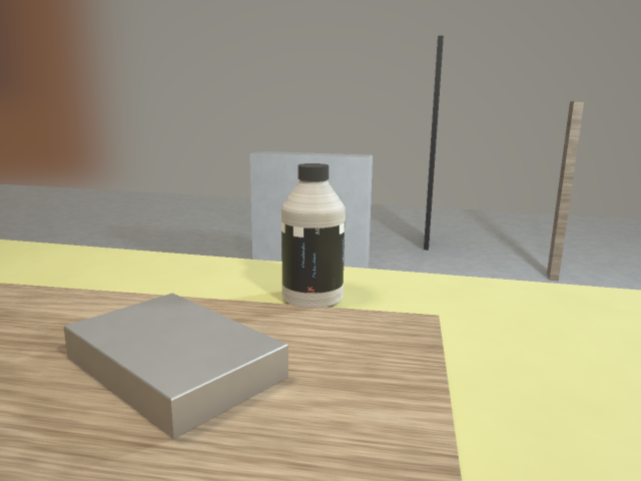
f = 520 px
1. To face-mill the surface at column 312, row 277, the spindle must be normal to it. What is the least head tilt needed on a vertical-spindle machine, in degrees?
Around 90 deg.
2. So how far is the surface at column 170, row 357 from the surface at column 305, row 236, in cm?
Around 18.0 centimeters.
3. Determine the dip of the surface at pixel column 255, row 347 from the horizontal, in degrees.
Around 0 deg.
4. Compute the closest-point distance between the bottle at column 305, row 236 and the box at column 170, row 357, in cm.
Around 9.9 centimeters.
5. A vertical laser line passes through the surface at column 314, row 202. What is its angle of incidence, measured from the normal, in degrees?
Around 55 deg.
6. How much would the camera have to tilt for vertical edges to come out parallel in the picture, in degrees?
Around 16 deg.
